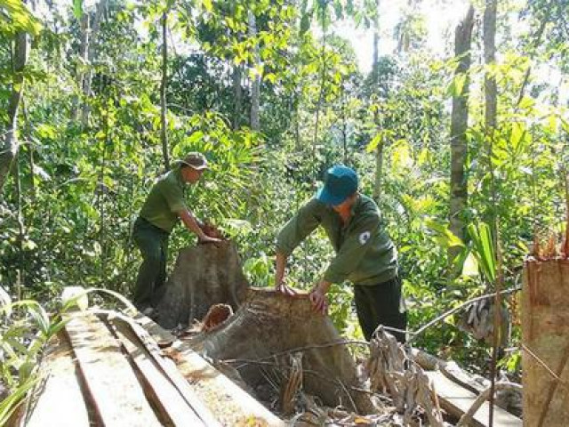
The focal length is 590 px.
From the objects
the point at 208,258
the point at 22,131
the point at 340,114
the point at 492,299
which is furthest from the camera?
the point at 340,114

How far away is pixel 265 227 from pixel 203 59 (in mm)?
14470

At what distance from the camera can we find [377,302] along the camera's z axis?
4.55 m

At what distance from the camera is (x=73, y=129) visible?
8703mm

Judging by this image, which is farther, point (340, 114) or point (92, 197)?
point (340, 114)

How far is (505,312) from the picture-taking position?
3516 millimetres

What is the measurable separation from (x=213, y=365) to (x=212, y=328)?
0.79 m

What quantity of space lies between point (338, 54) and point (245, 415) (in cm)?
589

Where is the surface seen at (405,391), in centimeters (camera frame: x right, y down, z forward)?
(43, 63, 209)

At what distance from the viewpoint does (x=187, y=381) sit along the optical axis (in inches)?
108

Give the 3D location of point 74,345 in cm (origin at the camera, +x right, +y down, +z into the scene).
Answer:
(-114, 72, 320)

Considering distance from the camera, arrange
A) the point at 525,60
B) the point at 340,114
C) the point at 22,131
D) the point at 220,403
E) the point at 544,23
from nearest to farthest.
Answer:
the point at 220,403, the point at 525,60, the point at 22,131, the point at 544,23, the point at 340,114

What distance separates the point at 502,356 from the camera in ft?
15.0

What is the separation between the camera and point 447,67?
16.5 ft

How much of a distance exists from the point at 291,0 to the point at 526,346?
8179mm

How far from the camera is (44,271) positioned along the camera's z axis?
25.9 feet

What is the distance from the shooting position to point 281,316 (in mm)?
3684

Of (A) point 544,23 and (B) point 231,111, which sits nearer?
(A) point 544,23

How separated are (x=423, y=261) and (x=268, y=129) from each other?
49.1ft

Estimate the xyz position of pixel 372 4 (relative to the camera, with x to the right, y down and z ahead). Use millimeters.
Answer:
(568, -1345, 3785)

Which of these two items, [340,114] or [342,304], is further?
[340,114]

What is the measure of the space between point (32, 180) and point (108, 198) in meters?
1.36

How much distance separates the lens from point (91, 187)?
7.34 meters
